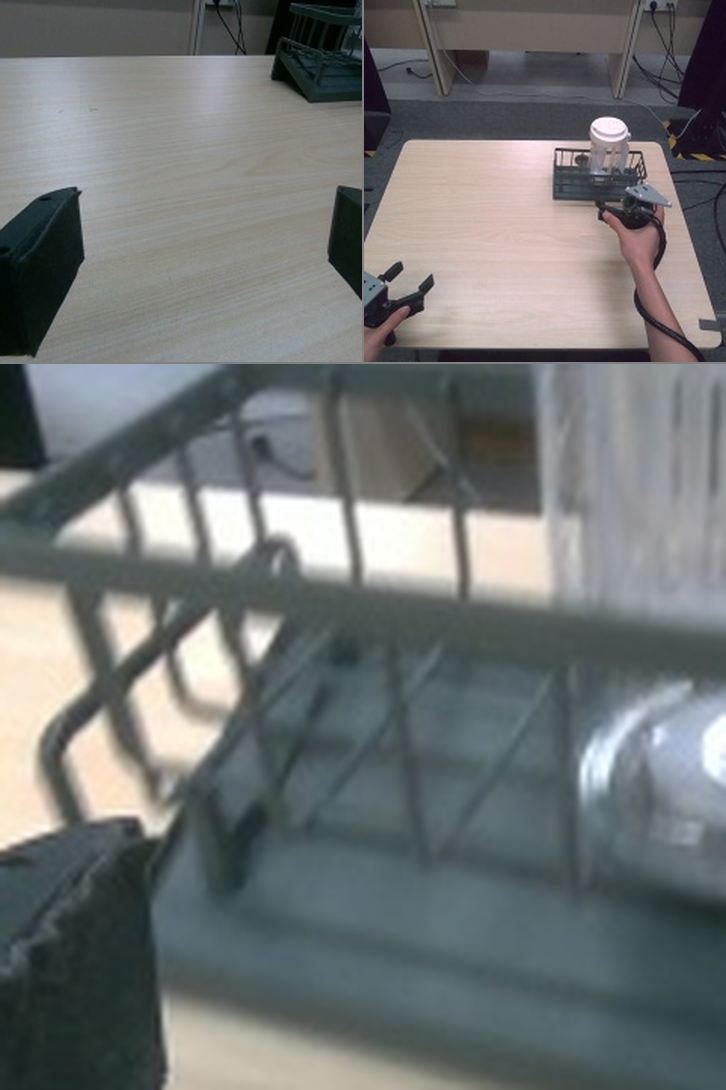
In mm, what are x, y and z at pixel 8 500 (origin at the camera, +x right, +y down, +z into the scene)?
(-57, -37, 211)

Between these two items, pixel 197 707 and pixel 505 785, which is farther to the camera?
pixel 197 707

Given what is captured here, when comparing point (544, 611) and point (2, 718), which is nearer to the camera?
point (544, 611)

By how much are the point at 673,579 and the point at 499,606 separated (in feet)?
0.08

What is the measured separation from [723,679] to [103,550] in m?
0.10

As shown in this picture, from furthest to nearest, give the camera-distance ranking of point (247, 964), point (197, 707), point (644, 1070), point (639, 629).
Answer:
point (197, 707)
point (247, 964)
point (644, 1070)
point (639, 629)

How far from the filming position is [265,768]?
26.0cm

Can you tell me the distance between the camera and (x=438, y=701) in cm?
26.6

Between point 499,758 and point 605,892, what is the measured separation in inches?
1.58

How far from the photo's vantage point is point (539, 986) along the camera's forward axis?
215 mm

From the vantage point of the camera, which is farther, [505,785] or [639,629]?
[505,785]

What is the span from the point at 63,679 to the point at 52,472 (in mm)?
158

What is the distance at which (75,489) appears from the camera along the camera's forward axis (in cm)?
22.2

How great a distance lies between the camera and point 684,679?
0.15 m

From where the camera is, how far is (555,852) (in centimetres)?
23.0

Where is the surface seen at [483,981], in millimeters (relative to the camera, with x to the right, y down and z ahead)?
(22, 47, 220)

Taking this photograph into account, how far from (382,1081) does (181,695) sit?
14.6 cm

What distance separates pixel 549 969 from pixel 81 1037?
151 mm

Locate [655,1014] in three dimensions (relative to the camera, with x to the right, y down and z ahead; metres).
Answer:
(0.051, 0.050, 0.205)

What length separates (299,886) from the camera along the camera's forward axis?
0.24 m

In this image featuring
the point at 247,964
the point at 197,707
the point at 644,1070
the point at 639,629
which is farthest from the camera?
the point at 197,707

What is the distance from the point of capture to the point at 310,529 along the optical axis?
430mm

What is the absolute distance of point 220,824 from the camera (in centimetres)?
24.3
